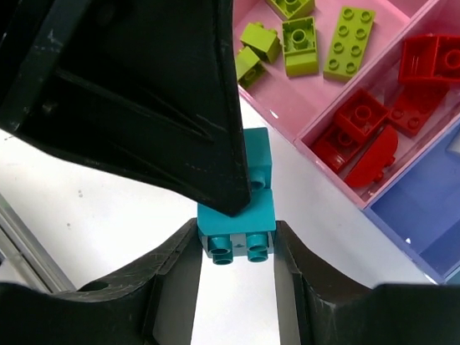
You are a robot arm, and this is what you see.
[INFO] the lime green plastic brick seen at (354, 27) real-world length: 6.6 centimeters
[INFO] the lime green plastic brick seen at (354, 27) grip opening: 3.0 centimeters
[INFO] the lime green plastic brick seen at (354, 27) distance from lens: 29.9 centimeters
